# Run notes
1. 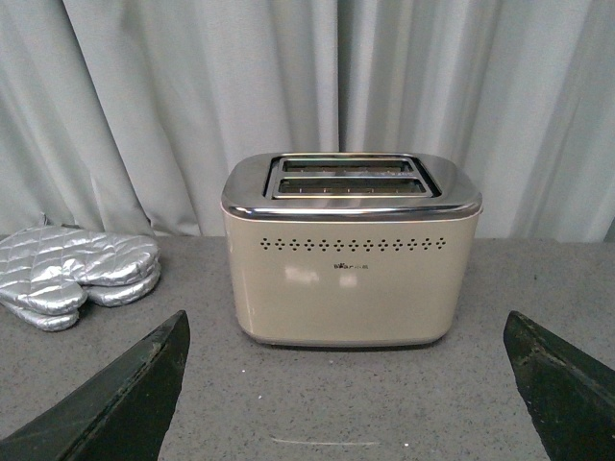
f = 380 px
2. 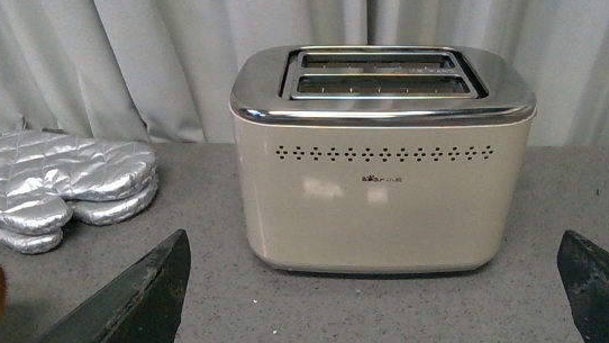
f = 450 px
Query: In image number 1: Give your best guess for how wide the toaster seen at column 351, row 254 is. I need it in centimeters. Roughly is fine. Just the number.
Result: 23
